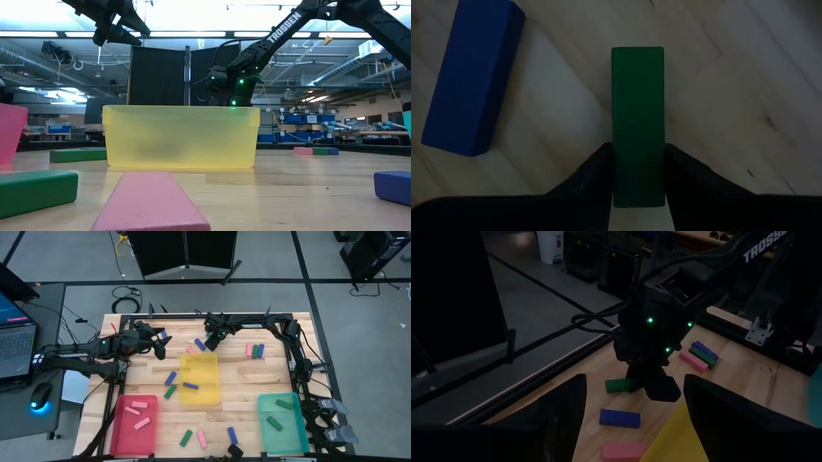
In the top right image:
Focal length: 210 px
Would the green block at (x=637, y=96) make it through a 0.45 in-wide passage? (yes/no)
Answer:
no
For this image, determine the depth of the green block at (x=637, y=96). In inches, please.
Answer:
3.6
